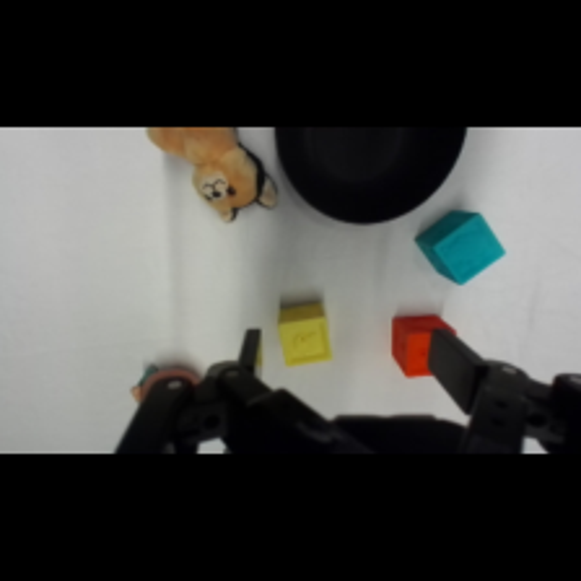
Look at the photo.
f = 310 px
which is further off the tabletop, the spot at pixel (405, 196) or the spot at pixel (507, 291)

the spot at pixel (405, 196)

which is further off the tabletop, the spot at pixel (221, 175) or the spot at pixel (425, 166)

the spot at pixel (221, 175)

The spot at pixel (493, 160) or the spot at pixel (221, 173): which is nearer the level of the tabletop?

the spot at pixel (493, 160)

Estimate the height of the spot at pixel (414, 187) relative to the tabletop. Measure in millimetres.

43 mm

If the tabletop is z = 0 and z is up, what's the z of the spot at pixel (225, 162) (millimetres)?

56 mm

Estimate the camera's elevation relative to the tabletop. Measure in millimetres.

385 mm

